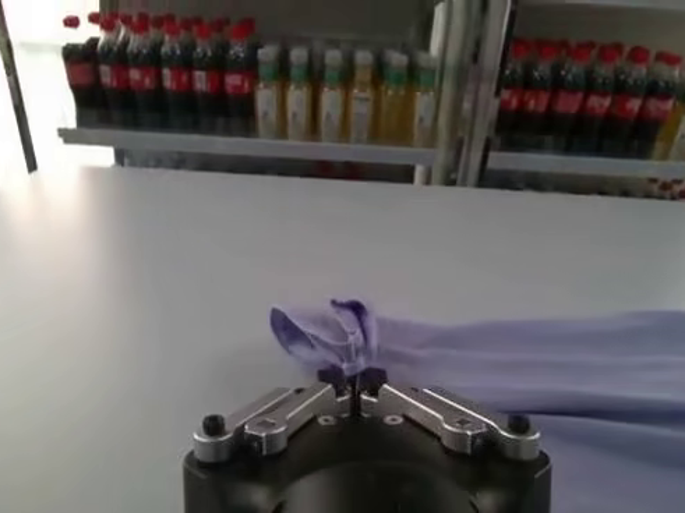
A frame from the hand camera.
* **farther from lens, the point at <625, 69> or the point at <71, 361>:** The point at <625, 69>
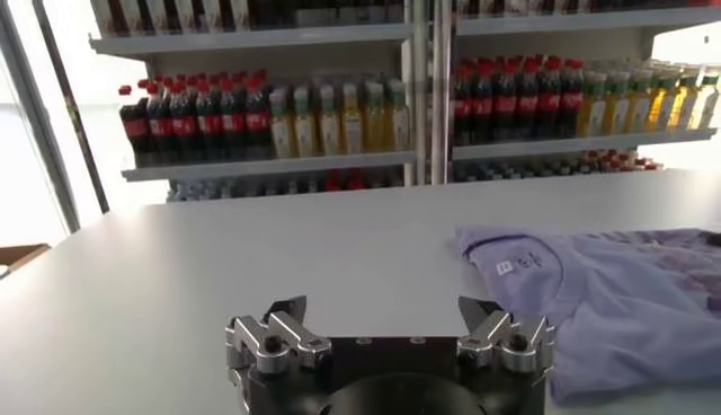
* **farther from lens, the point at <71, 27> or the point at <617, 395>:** The point at <71, 27>
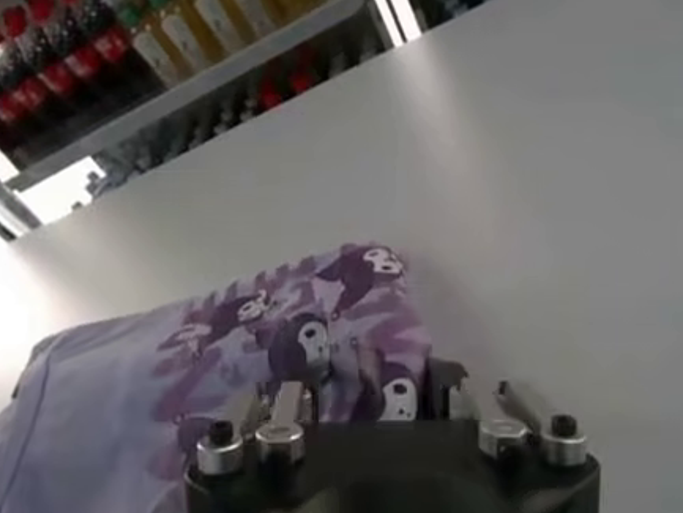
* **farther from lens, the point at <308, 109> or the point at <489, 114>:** The point at <308, 109>
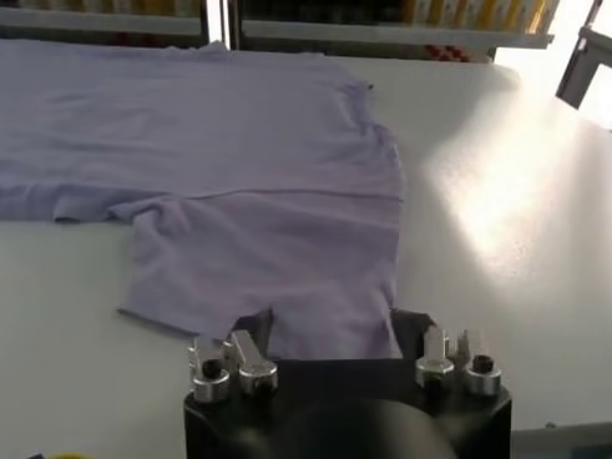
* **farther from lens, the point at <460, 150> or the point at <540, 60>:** The point at <540, 60>
